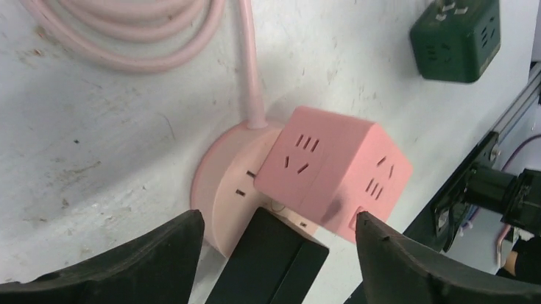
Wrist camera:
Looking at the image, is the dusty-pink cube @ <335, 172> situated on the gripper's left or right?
It's right for the dusty-pink cube @ <335, 172>.
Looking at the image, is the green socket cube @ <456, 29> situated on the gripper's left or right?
It's right for the green socket cube @ <456, 29>.
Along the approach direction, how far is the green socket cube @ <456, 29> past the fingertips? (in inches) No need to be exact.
The green socket cube @ <456, 29>: 7 in.
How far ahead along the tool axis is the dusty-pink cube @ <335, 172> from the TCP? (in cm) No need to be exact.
About 2 cm.
